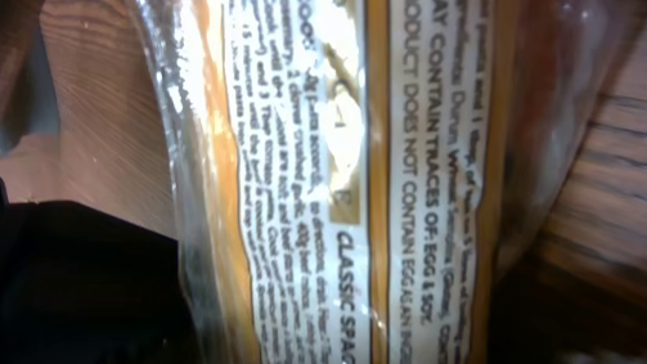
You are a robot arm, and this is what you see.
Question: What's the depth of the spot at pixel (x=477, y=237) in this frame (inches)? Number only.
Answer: 2

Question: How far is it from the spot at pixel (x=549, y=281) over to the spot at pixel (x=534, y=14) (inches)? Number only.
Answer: 2

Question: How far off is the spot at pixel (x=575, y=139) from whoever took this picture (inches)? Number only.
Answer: 3

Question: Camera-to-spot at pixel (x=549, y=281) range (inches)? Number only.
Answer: 3

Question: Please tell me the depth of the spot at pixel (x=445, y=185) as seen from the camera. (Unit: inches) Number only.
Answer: 2

